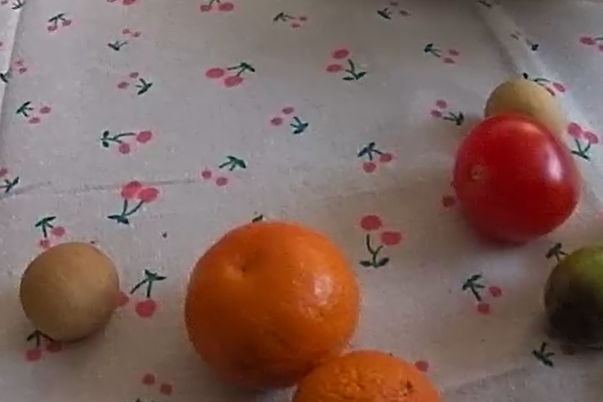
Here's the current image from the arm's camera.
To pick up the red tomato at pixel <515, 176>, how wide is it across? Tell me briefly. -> 0.035 m wide.
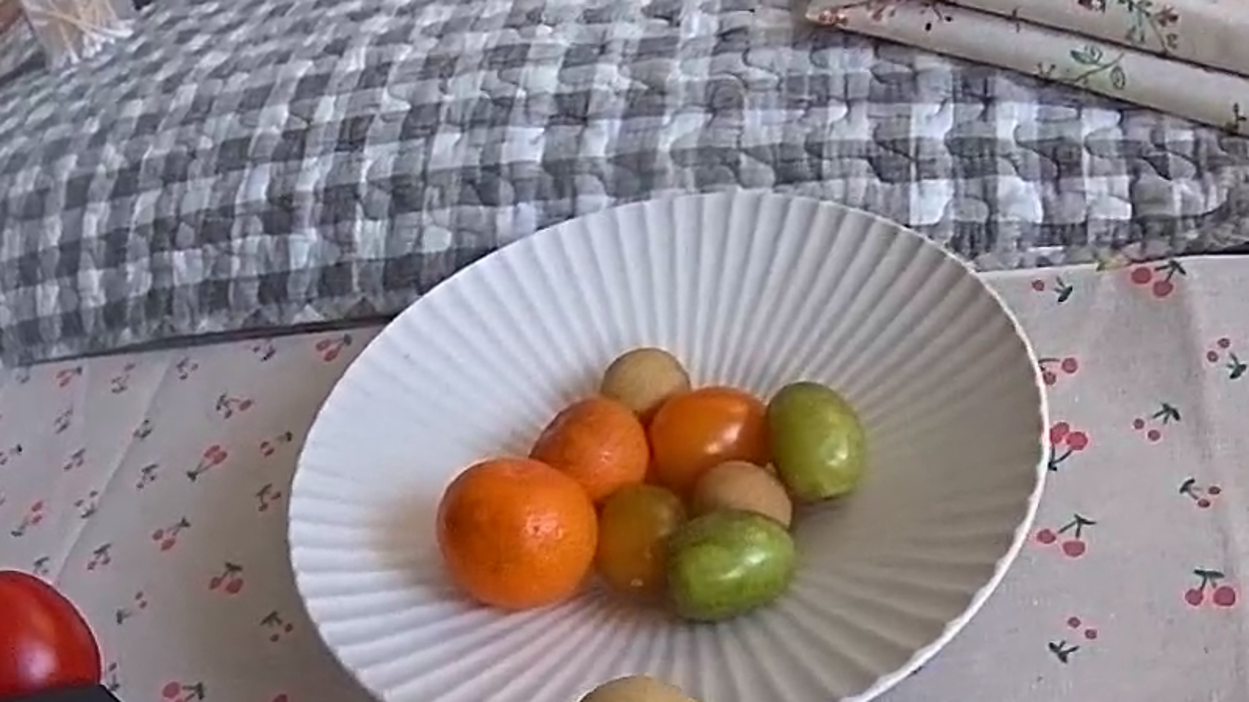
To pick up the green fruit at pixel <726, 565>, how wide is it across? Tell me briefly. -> 0.033 m wide.
